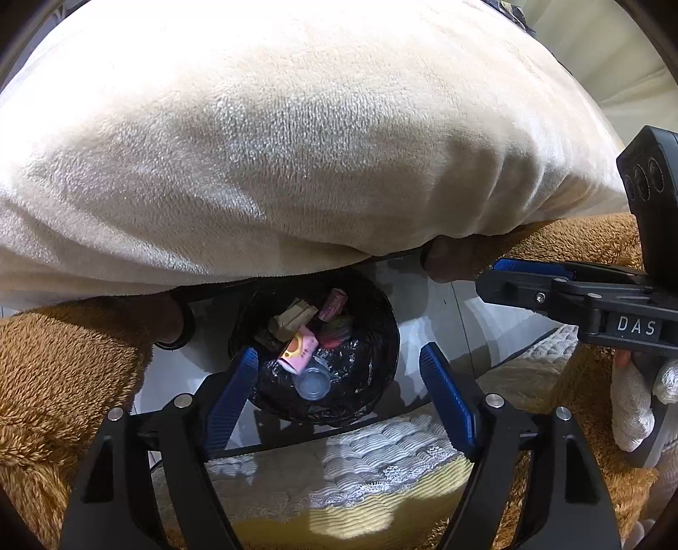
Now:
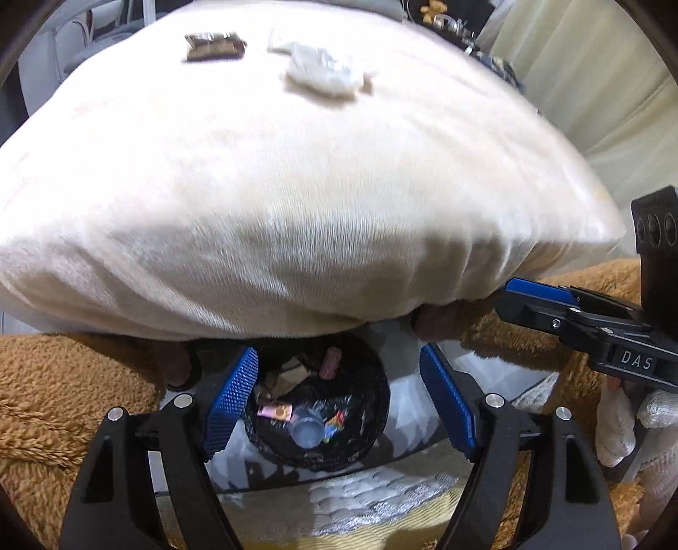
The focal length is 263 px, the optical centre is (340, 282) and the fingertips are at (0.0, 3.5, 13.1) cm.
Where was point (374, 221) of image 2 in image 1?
[377, 103]
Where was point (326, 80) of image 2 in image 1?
out of view
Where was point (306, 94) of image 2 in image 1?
out of view
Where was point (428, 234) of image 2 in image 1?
[452, 131]
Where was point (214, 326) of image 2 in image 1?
[172, 269]
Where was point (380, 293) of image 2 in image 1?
[388, 216]
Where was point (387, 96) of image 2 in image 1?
out of view
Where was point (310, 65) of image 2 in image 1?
out of view
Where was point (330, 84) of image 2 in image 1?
out of view
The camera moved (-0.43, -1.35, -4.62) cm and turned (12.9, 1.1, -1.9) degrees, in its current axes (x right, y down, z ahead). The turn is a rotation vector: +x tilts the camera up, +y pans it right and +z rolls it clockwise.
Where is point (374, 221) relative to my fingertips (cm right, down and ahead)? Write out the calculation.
Match in image 1: (377, 103)
Lens distortion: too large to triangulate
Depth ~ 13.9 cm
Right of the camera = (x - centre x) * depth / focal length = (374 - 340) * 13.9 / 263 = 1.8 cm
Down from the camera = (y - centre y) * depth / focal length = (221 - 282) * 13.9 / 263 = -3.2 cm
Offset = (right, down, depth) - fingertips = (1.8, -3.2, 13.9) - (0.0, 3.5, 13.1) = (1.8, -6.7, 0.8) cm
If I closed now, would that point be between the fingertips? no
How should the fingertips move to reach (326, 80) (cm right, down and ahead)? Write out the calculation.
Match in image 1: out of view, so can't triangulate
Depth ~ 13.6 cm
Right of the camera ~ -0.9 cm
Down from the camera ~ -13.4 cm
Offset = (right, down, depth) - fingertips = (-0.9, -13.4, 13.6) - (0.0, 3.5, 13.1) = (-0.9, -16.9, 0.5) cm
If I closed now, would that point be between the fingertips? no
